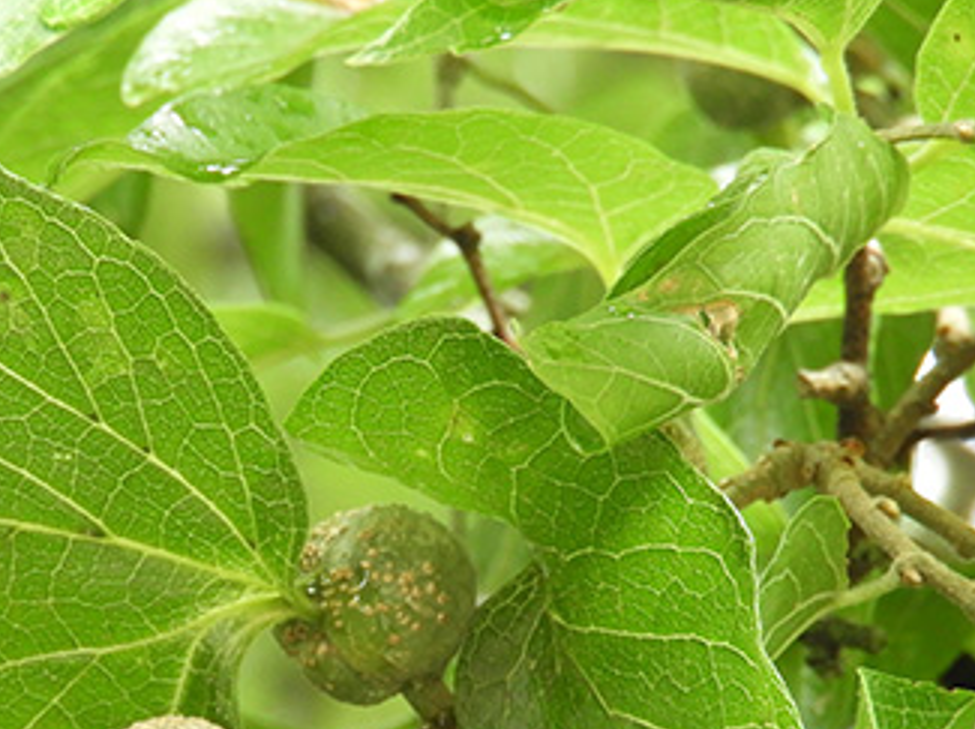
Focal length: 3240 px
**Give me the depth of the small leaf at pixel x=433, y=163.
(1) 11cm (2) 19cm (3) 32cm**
3

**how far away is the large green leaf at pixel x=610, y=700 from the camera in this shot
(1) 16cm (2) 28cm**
2

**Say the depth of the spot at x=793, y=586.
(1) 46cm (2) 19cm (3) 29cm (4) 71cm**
3

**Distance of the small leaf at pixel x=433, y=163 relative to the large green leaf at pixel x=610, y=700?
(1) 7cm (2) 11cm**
1

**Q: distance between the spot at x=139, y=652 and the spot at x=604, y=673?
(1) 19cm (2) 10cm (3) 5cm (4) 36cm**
3

